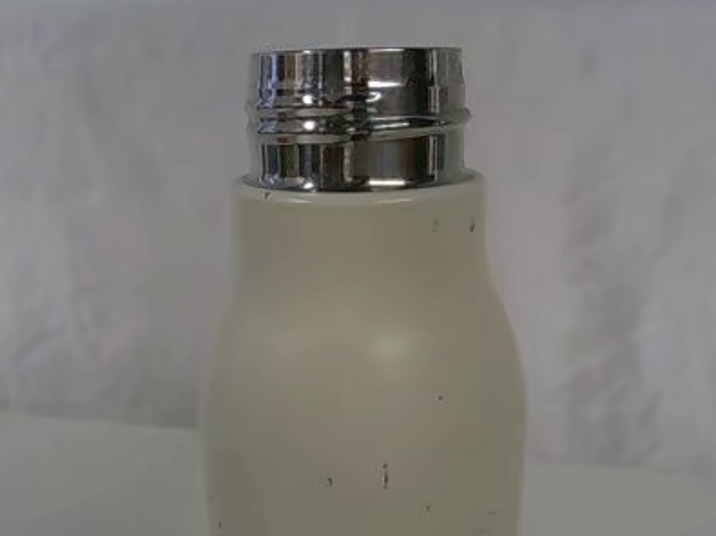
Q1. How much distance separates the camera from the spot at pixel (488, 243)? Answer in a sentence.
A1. Looking through the camera, the spot at pixel (488, 243) is about 52.6 cm away.

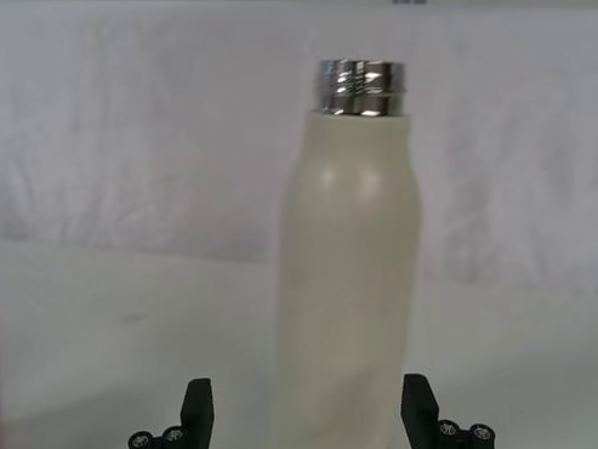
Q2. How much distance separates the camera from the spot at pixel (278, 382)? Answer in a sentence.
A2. Looking through the camera, the spot at pixel (278, 382) is about 25.8 cm away.

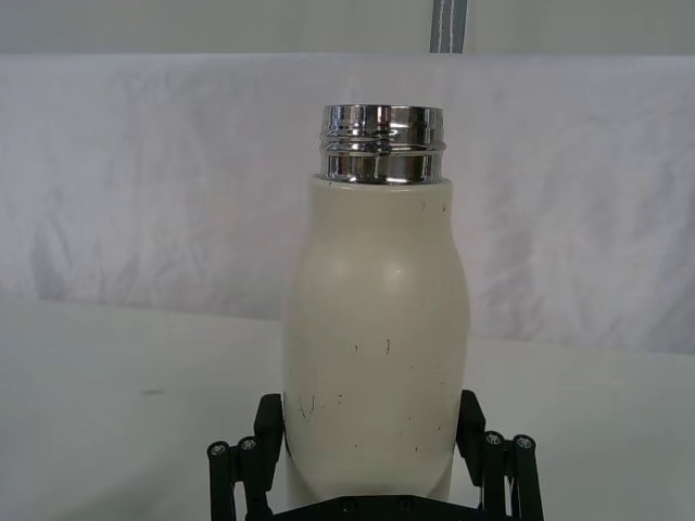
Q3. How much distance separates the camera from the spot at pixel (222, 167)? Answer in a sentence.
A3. Looking through the camera, the spot at pixel (222, 167) is about 53.2 cm away.

